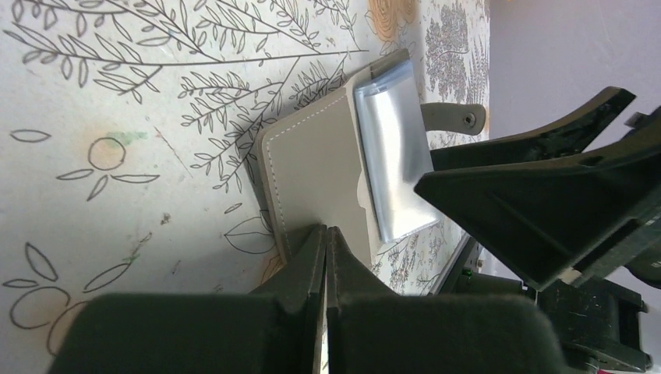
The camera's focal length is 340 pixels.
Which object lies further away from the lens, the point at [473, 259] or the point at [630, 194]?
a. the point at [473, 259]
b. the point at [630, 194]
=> a
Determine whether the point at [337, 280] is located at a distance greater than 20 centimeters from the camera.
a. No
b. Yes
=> a
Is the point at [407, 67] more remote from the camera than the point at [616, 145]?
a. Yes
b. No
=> a
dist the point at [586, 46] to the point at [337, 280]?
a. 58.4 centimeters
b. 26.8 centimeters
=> a
